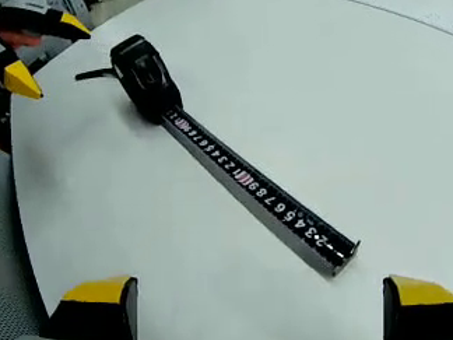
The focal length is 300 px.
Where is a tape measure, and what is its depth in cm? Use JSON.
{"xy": [139, 67], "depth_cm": 28.1}
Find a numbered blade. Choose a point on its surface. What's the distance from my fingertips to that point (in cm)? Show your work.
Where the fingertips would meet: pixel (260, 278), depth ≈ 12.5 cm
Numbered blade: pixel (294, 224), depth ≈ 19.6 cm
Ahead = object depth − fingertip depth = 19.6 − 12.5 = 7.1 cm
Right of the fingertips ≈ 2.5 cm
Down from the fingertips ≈ -0.6 cm
Straight-line distance = √(ahead² + right² + down²) = √(7.1² + 2.5² + (-0.6)²) = 7.6 cm
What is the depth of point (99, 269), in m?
0.211
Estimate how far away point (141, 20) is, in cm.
55.0
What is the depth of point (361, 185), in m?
0.223
